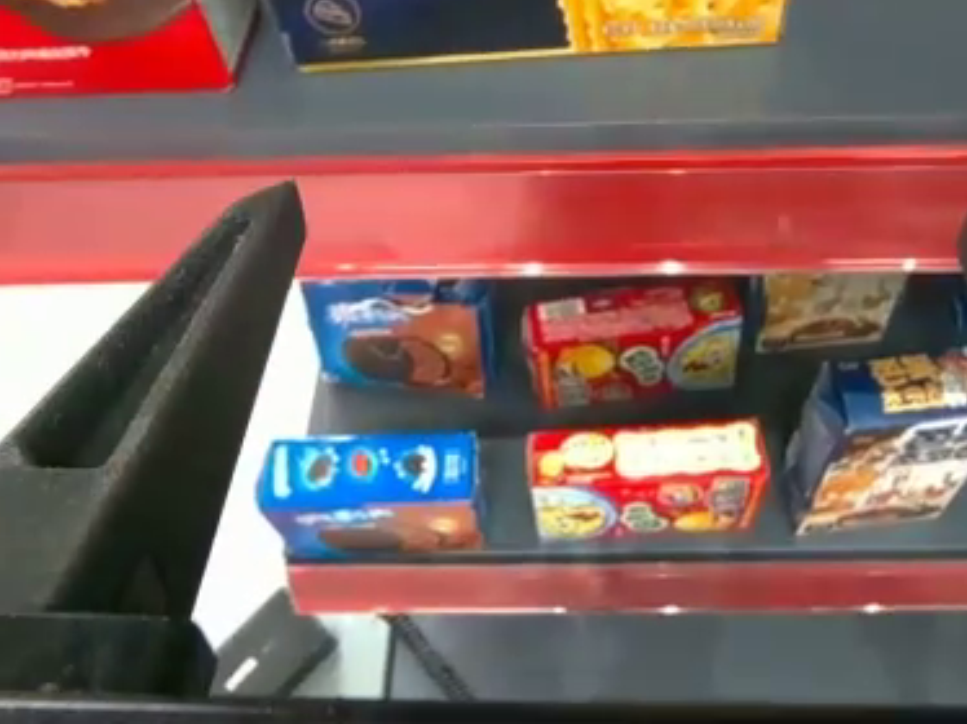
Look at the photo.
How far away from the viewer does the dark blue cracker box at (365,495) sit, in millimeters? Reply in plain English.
497 mm.
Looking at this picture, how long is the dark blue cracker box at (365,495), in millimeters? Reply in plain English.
I make the dark blue cracker box at (365,495) about 130 mm.
